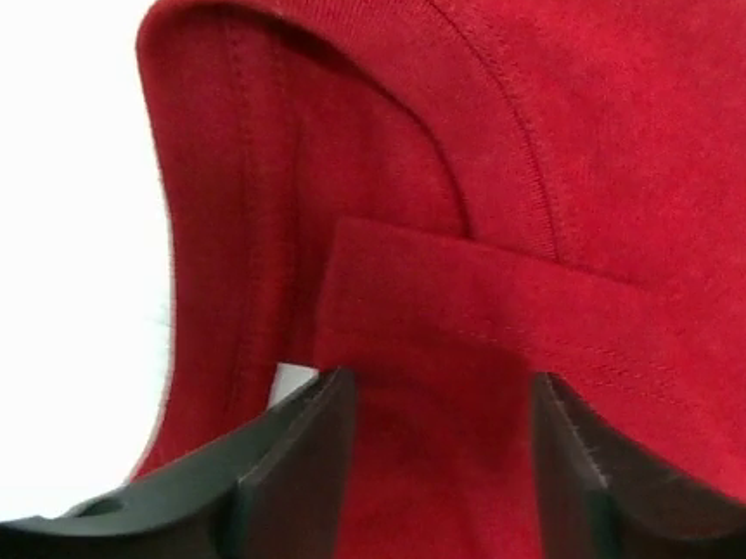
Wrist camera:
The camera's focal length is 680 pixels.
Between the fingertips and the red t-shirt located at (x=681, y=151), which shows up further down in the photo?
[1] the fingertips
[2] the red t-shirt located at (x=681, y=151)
1
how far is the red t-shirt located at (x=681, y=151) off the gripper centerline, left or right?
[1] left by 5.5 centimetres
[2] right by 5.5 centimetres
2
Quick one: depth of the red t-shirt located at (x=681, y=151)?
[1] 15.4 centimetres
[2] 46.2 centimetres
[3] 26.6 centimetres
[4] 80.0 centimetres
1
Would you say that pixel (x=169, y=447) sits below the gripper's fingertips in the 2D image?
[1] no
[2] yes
2
